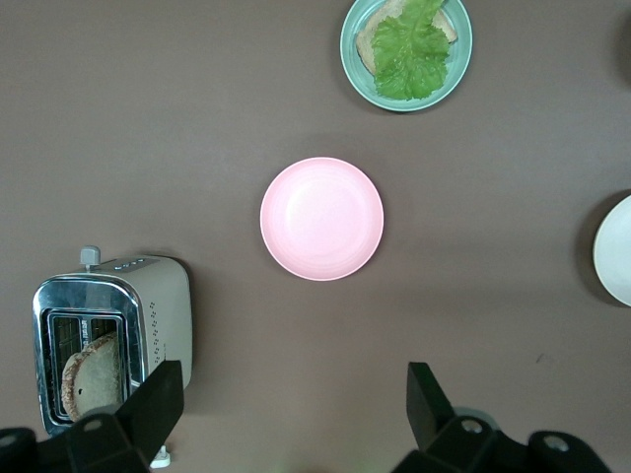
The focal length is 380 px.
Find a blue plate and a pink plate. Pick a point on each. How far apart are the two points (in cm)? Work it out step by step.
Blue plate: pixel (349, 51), depth: about 57.7 cm
Pink plate: pixel (320, 209), depth: about 62.5 cm
Difference in the image plane: about 24.0 cm
Depth difference = 62.5 - 57.7 = 4.8 cm
Straight-line distance = sqrt(difference in the image plane^2 + depth difference^2) = sqrt(24.0^2 + 4.8^2) = 24.5 cm
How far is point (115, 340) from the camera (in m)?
0.513
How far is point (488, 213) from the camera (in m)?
0.612
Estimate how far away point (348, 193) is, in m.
0.619
